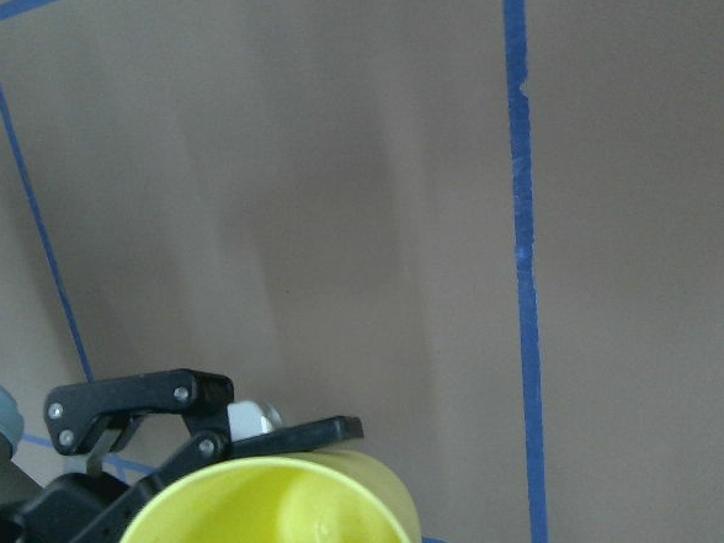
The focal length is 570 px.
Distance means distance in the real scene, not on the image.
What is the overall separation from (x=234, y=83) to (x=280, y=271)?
12.1 cm

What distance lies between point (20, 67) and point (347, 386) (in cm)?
34.2

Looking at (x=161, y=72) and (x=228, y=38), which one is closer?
(x=228, y=38)

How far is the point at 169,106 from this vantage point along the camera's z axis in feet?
1.218

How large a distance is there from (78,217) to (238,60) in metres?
0.209

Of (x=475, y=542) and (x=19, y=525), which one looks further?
(x=475, y=542)

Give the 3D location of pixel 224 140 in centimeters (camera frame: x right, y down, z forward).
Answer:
(-8.7, -8.3, 36.0)

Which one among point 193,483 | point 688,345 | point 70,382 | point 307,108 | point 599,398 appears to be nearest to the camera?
point 193,483

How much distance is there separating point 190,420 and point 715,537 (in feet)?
0.933

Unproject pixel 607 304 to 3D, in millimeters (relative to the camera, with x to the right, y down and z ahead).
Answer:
(123, 17, 288)

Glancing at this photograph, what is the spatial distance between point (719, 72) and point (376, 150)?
16.1 cm

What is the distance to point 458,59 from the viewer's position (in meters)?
0.280

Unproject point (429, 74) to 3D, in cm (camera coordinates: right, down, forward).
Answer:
(3.4, -10.0, 28.9)

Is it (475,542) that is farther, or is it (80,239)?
(80,239)

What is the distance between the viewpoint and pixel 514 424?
0.335 metres

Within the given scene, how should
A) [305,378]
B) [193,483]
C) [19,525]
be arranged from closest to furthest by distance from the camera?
[193,483] < [19,525] < [305,378]

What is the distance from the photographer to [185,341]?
0.444 m

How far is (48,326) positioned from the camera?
52.5cm

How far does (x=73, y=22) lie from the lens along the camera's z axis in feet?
1.261

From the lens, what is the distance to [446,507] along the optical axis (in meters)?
0.381

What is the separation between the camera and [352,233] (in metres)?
0.341

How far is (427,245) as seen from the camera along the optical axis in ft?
1.054

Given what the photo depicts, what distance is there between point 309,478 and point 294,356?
0.622 feet
